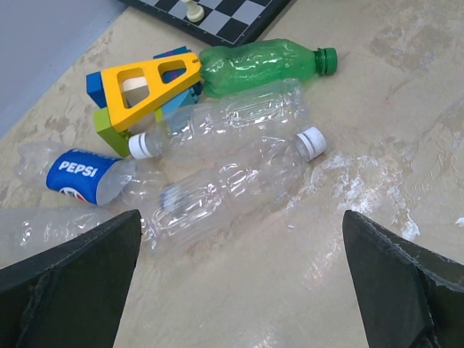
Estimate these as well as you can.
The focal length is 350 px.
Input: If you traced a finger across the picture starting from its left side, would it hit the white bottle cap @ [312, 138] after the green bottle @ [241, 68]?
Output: yes
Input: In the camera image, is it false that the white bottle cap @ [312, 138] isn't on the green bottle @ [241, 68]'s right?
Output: yes
